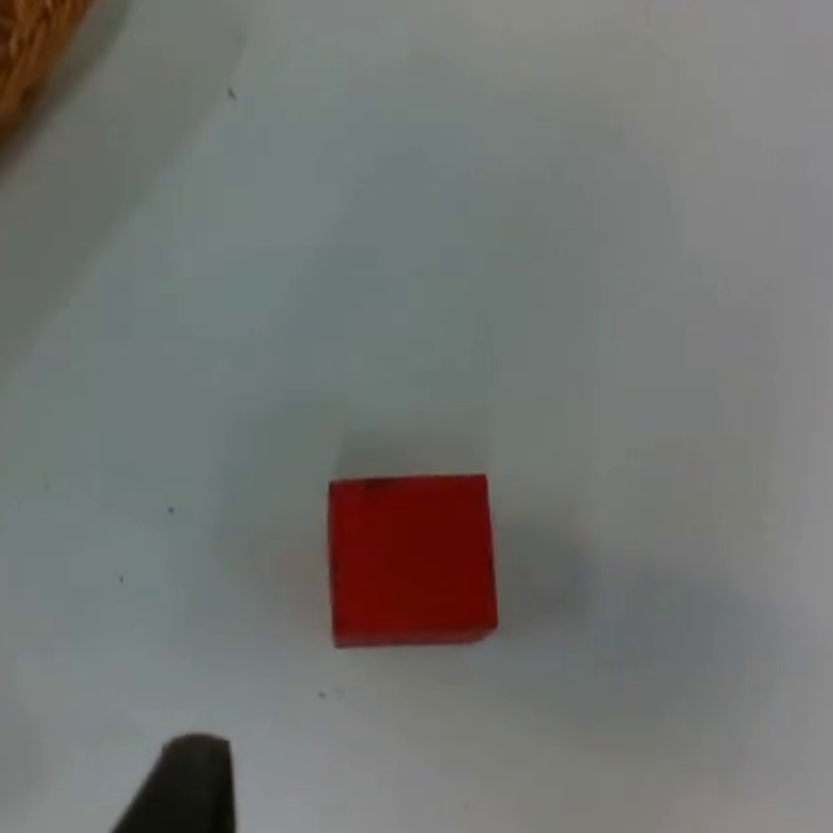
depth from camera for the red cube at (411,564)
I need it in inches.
~14.0 in
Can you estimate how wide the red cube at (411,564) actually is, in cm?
~4.9 cm
